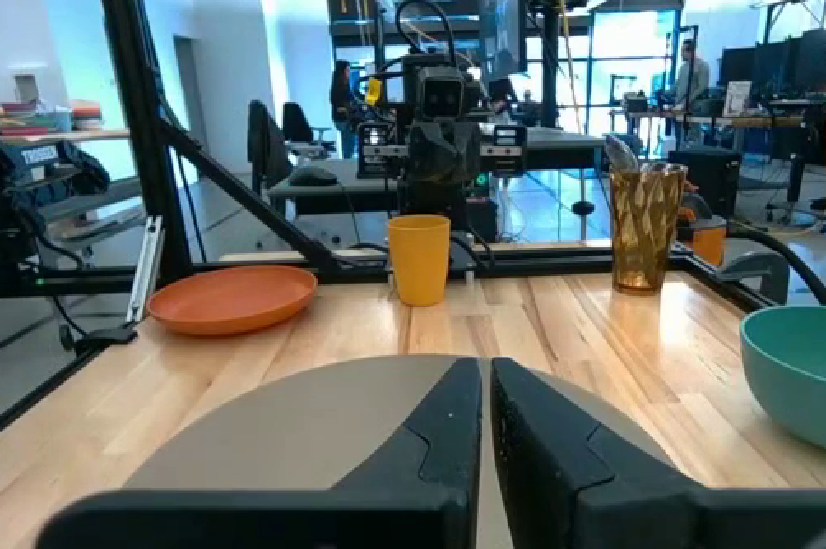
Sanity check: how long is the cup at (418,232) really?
It's about 11.8cm long.

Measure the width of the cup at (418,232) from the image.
My estimate is 6.8cm.

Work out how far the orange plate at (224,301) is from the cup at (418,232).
~27.2cm

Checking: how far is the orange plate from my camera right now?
It's 68.9cm away.

